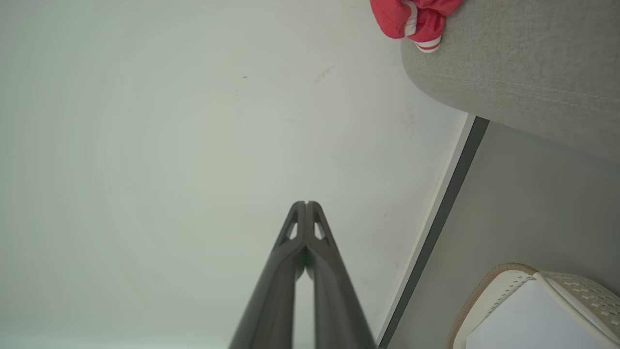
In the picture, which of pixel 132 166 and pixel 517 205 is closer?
pixel 517 205

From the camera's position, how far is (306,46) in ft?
1.579

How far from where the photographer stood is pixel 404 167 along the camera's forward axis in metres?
0.617

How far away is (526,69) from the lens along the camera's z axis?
16.6cm

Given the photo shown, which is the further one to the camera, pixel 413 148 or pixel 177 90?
pixel 413 148

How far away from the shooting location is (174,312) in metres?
0.840

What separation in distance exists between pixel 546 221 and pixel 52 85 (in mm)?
1075

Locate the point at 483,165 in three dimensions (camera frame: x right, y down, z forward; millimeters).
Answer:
(456, -72, 601)

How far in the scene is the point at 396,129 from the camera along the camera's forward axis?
570 mm

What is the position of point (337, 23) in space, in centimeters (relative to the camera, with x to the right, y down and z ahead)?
(5.8, -33.9, 46.5)

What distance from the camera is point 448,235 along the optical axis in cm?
71.7

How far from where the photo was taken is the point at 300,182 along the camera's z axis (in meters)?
0.623

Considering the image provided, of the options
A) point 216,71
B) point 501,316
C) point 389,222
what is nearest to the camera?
point 501,316

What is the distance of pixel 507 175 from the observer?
530 millimetres

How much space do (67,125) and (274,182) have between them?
501 millimetres

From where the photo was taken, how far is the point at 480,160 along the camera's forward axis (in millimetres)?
611

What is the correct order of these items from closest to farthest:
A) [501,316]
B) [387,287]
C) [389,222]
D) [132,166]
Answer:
[501,316], [132,166], [389,222], [387,287]

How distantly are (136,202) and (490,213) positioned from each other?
92.2 centimetres

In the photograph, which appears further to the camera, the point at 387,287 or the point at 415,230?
the point at 387,287

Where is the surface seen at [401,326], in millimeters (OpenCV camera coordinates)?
(372, 537, 928)

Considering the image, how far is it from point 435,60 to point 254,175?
45.7 cm

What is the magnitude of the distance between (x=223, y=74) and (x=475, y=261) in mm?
766

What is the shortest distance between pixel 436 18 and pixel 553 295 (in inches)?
14.54
